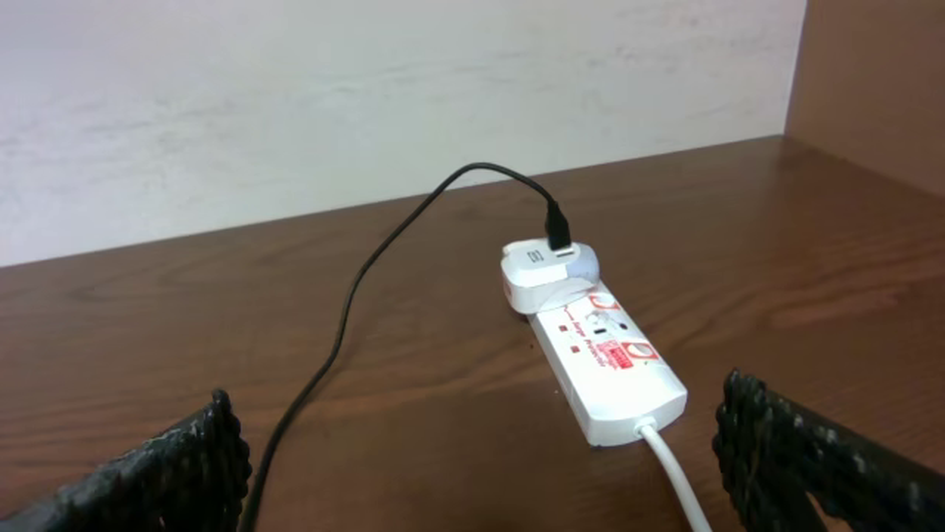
### How much left-right adjustment before the fingers are lined up with the white adapter at pixel (550, 275) in m?
0.056m to the right

### Measured only along the gripper's pointing direction, how far away from the fingertips is the white adapter at pixel (550, 275) in m?
0.231m

